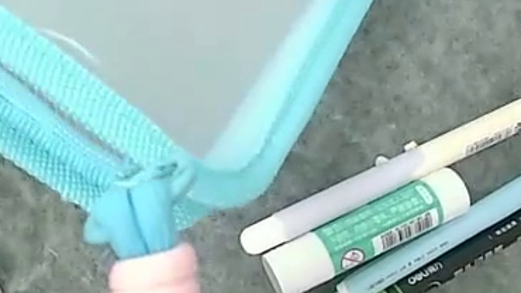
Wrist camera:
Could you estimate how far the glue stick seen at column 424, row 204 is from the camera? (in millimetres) 247 mm
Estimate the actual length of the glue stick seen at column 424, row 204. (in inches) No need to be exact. 3 in
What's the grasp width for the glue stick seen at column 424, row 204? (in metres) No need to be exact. 0.02 m
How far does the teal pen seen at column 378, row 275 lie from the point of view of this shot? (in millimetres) 245 mm
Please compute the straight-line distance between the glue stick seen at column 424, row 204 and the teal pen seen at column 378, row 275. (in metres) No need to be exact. 0.03 m
